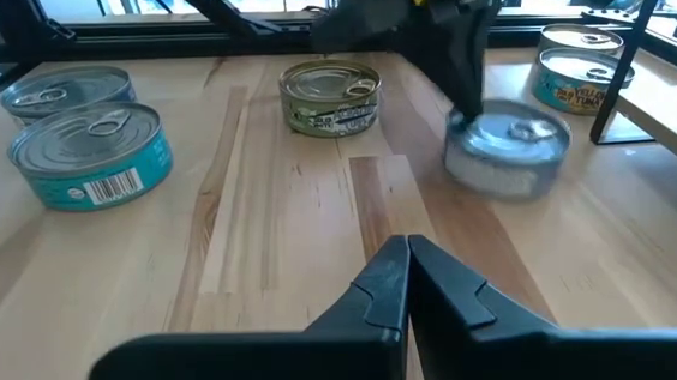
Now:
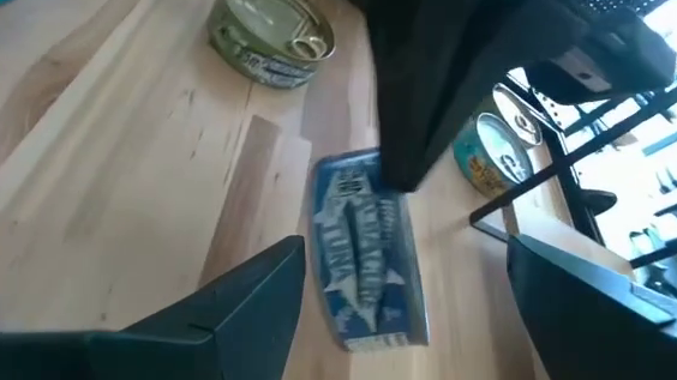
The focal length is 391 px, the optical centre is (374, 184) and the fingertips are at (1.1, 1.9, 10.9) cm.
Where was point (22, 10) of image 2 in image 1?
[175, 177]
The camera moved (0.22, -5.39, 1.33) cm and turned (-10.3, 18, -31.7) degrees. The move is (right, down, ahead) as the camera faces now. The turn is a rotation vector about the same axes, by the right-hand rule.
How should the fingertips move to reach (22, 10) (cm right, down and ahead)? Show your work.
Same point in image 1: (175, 177)
Lens distortion: small
With the camera's turn undone = (175, 177) rotated by (10.3, -18, 31.7) degrees = (44, -79)
Disparity in y = -79 - 10 = -89 px
Pixels from centre = -79 - 184 = -263 px
Depth = (focal length × move down - pixels from centre × move ahead) / disparity = (391 × (-5.39) - (-263) × 1.33) / (-89) = (-2107.49 - (-349.79)) / (-89) = -1757.7 / (-89) = 19.7 cm
Right of the camera ≈ -18.0 cm
Down from the camera ≈ -8.9 cm
From the fingertips = (right, down, depth) - fingertips = (-18.0, -8.9, 19.7) - (1.1, 1.9, 10.9) = (-19.1, -10.8, 8.8) cm
Between the fingers? no
